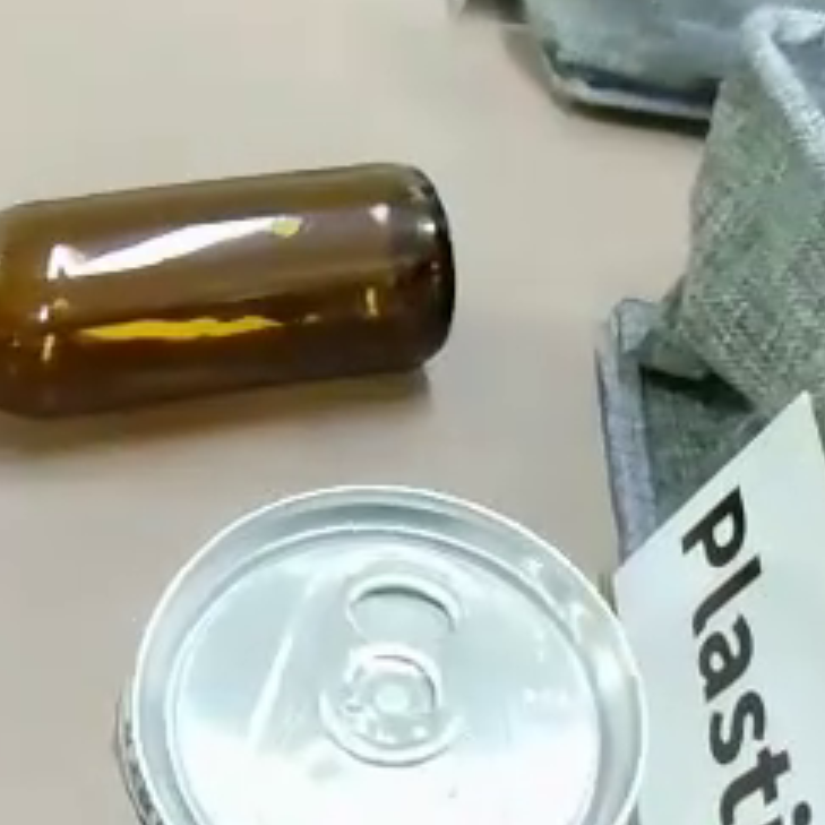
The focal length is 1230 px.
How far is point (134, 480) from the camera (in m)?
0.30
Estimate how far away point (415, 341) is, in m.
0.30
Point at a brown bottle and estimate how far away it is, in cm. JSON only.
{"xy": [134, 297], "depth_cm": 28.0}
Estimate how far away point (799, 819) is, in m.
0.20
